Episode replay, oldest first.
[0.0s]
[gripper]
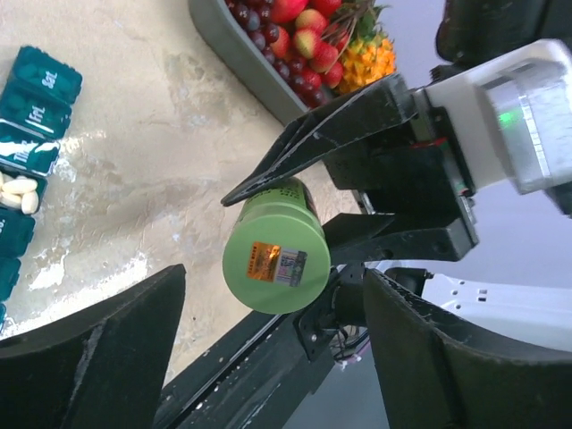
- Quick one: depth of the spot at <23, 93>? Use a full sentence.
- From the lens, the spot at <23, 93> is about 23.4 cm away.
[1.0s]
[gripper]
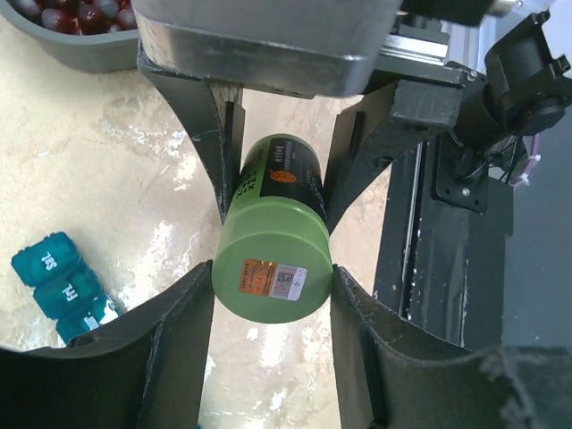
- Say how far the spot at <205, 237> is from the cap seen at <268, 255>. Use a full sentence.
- The real-world distance between the spot at <205, 237> and the cap seen at <268, 255> is approximately 19.3 cm.
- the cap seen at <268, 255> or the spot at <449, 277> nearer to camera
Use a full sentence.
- Between the cap seen at <268, 255> and the spot at <449, 277>, the one that comes first in depth is the cap seen at <268, 255>.
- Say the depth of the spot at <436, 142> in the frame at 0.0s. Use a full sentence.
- The spot at <436, 142> in the frame at 0.0s sits 17.0 cm from the camera.
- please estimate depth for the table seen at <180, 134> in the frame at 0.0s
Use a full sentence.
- The table seen at <180, 134> in the frame at 0.0s appears at a camera distance of 35.5 cm.
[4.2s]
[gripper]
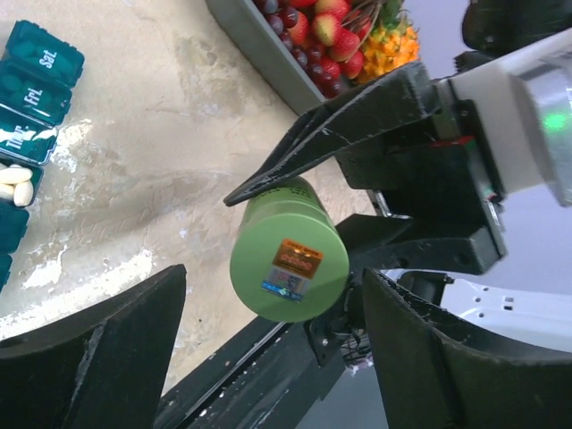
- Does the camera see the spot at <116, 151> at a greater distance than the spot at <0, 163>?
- yep
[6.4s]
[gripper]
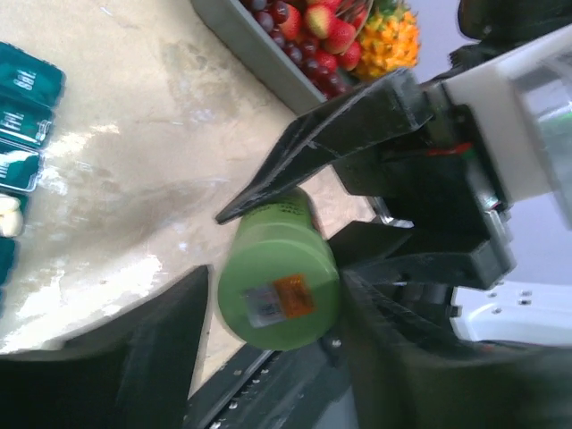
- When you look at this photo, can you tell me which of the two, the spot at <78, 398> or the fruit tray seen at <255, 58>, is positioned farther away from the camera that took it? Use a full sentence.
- Of the spot at <78, 398> and the fruit tray seen at <255, 58>, the more remote from the camera is the fruit tray seen at <255, 58>.
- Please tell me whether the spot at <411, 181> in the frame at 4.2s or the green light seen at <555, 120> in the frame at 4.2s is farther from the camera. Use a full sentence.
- Between the green light seen at <555, 120> in the frame at 4.2s and the spot at <411, 181> in the frame at 4.2s, the one that lies farther from the camera is the spot at <411, 181> in the frame at 4.2s.
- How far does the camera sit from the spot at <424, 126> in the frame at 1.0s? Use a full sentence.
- The distance between the lens and the spot at <424, 126> in the frame at 1.0s is 11.1 cm.
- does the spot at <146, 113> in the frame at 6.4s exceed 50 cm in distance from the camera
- nope
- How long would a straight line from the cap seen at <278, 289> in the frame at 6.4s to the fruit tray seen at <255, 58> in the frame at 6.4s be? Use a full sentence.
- The cap seen at <278, 289> in the frame at 6.4s and the fruit tray seen at <255, 58> in the frame at 6.4s sit about 29.1 cm from each other.
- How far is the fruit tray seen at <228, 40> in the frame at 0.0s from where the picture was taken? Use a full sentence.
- In camera coordinates, the fruit tray seen at <228, 40> in the frame at 0.0s has a depth of 36.1 cm.
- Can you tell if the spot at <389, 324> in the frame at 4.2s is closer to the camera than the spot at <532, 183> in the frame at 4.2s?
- yep
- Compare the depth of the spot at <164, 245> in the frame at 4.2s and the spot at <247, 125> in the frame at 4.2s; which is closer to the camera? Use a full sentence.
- When the spot at <164, 245> in the frame at 4.2s and the spot at <247, 125> in the frame at 4.2s are compared by distance to the camera, the closer is the spot at <164, 245> in the frame at 4.2s.
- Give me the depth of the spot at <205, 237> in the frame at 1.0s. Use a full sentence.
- Along the camera's viewing axis, the spot at <205, 237> in the frame at 1.0s is 31.4 cm out.
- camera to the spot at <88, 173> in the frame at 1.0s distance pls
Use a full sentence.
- From the lens, the spot at <88, 173> in the frame at 1.0s is about 30.0 cm away.
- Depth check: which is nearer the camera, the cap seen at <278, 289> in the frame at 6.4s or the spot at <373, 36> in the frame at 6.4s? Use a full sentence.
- Between the cap seen at <278, 289> in the frame at 6.4s and the spot at <373, 36> in the frame at 6.4s, the one closer to the camera is the cap seen at <278, 289> in the frame at 6.4s.
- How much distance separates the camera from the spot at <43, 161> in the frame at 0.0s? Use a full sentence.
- The camera sees the spot at <43, 161> in the frame at 0.0s at a depth of 24.1 cm.
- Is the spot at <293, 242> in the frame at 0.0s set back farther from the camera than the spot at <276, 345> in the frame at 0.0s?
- nope
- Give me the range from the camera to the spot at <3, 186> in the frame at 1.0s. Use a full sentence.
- The spot at <3, 186> in the frame at 1.0s is at a depth of 28.0 cm.
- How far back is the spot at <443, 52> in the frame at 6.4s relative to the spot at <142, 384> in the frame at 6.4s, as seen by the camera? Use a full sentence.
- The range offset of the spot at <443, 52> in the frame at 6.4s beyond the spot at <142, 384> in the frame at 6.4s is 49.0 cm.
